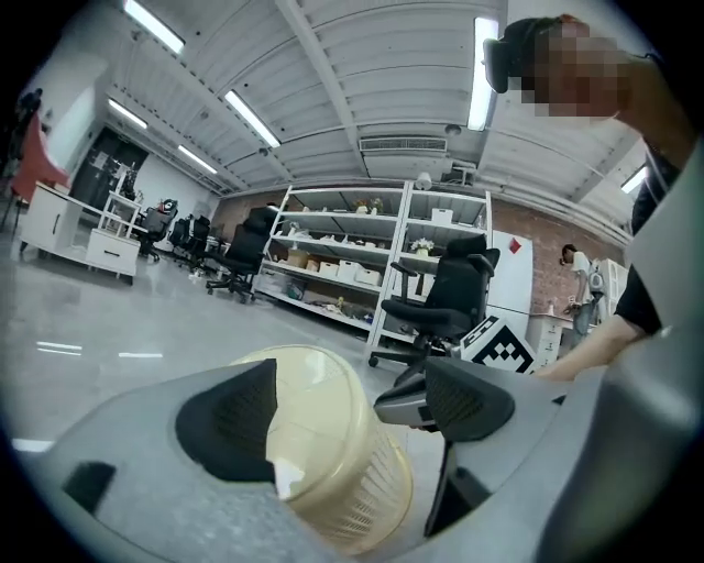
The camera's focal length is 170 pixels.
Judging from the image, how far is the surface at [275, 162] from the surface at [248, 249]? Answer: 2.45m
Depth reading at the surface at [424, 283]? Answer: 1.60m
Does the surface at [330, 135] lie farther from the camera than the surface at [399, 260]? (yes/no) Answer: yes
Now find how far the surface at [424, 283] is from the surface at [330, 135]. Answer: 2.85m
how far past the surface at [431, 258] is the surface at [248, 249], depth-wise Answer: 0.46m
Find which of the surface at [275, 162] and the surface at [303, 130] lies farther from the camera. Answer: the surface at [275, 162]
